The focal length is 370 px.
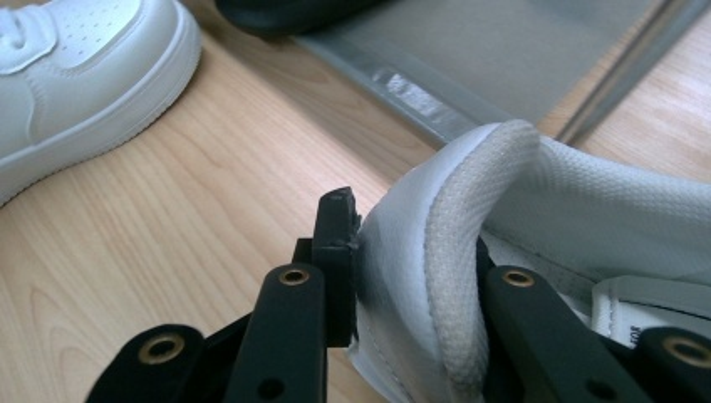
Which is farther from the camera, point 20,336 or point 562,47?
point 562,47

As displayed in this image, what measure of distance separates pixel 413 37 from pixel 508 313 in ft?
0.79

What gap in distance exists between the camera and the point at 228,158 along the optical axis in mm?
240

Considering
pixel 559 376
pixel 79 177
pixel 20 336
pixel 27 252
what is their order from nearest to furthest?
pixel 559 376 → pixel 20 336 → pixel 27 252 → pixel 79 177

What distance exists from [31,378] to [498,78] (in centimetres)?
32.4

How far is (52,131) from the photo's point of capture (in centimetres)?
22.1

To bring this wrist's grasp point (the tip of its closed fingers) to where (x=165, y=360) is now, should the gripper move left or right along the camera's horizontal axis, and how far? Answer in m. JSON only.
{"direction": "left", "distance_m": 0.039}

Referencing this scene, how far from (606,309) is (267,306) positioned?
0.457ft

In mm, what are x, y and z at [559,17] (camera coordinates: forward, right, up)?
(258, 146, 131)

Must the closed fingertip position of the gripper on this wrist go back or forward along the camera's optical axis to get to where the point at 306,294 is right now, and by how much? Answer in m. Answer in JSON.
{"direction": "back", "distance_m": 0.043}

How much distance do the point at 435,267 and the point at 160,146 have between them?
0.24m

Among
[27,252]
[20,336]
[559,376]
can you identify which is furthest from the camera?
[27,252]

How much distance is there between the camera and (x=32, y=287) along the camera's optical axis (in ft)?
0.71

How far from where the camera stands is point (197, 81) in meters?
0.27

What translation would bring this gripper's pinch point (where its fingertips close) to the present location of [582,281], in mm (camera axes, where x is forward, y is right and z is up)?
(48, 92, -29)

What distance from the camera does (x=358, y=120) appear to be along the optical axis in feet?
0.80

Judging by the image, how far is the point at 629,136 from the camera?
0.715 ft

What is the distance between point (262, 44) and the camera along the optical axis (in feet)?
0.93

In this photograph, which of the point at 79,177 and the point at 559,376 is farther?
the point at 79,177

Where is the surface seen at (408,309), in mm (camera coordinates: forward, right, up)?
(72, 11, -22)

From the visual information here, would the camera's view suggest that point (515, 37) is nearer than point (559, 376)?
No

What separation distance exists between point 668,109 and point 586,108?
0.468ft

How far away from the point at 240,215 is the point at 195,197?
0.113ft

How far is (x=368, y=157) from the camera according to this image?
230 millimetres

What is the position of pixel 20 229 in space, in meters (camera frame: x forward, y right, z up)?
(0.233, -0.215, -0.018)

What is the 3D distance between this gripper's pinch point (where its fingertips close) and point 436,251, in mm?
41

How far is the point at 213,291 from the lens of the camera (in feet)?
0.67
